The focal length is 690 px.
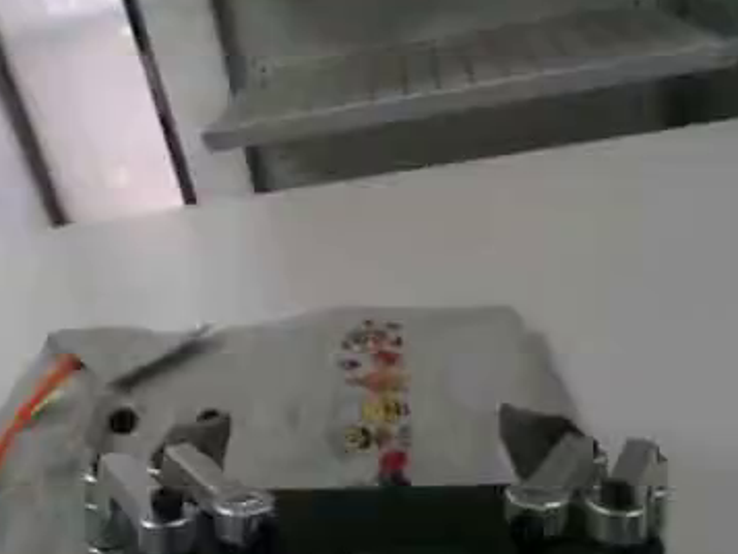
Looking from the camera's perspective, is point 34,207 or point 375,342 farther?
point 34,207

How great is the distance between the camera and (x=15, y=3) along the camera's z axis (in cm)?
172.2

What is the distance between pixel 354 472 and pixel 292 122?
93.7cm

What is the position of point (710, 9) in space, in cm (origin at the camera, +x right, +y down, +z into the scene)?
(60.8, -47.7, 123.2)

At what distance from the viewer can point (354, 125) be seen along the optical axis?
3.834 feet

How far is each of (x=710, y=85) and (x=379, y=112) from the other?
2.103 ft

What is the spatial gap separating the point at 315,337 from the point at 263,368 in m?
0.035

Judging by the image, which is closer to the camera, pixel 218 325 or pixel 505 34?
pixel 218 325

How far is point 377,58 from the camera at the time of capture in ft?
4.698

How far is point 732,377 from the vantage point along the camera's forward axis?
325 mm

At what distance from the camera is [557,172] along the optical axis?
0.589 metres

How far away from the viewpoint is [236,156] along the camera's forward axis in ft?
5.193

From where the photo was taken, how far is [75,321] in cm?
49.9

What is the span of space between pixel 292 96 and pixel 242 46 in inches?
11.49

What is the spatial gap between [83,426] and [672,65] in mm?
1079

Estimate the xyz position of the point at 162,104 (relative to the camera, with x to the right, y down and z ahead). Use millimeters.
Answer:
(-324, -270, 1065)

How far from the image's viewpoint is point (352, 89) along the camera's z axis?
1.256 m

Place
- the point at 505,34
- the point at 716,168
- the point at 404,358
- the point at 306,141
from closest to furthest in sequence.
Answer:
the point at 404,358, the point at 716,168, the point at 505,34, the point at 306,141

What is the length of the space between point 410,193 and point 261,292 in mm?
182

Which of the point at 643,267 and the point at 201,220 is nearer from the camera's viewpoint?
the point at 643,267

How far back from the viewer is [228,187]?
5.325 feet

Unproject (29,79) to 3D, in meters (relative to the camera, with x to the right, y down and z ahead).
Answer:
(-0.910, -0.529, 1.809)

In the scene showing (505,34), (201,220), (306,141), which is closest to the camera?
(201,220)
